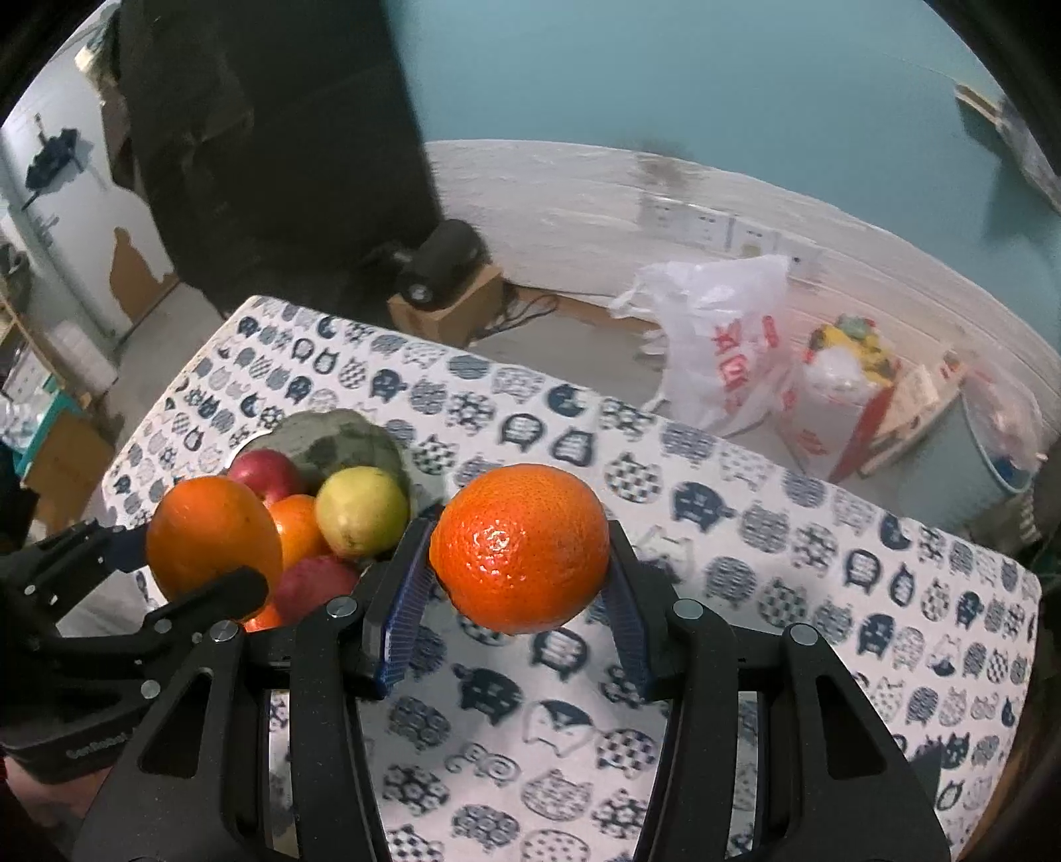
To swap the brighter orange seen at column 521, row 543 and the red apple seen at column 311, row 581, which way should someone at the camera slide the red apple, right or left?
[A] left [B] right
B
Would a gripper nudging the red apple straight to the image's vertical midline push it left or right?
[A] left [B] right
B
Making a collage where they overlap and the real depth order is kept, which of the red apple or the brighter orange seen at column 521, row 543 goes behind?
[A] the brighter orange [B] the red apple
B
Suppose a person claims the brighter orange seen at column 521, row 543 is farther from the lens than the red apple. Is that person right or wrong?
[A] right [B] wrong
B
